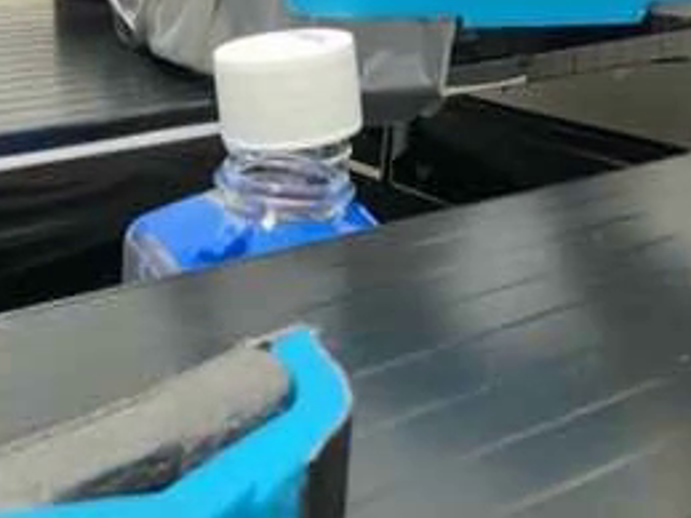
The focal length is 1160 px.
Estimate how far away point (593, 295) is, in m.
0.268
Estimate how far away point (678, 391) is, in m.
0.224
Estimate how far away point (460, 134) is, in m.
0.818
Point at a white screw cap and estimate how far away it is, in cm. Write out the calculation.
Location: (284, 84)
Opposite edges: (217, 99), (357, 82)
Size in the image = sqrt((357 - 217)^2 + (99 - 82)^2) = 141 px
Physical size: about 3.8 cm
Depth = focal length * physical size / size in the image = 1160 * 3.8 / 141 = 31.3 cm
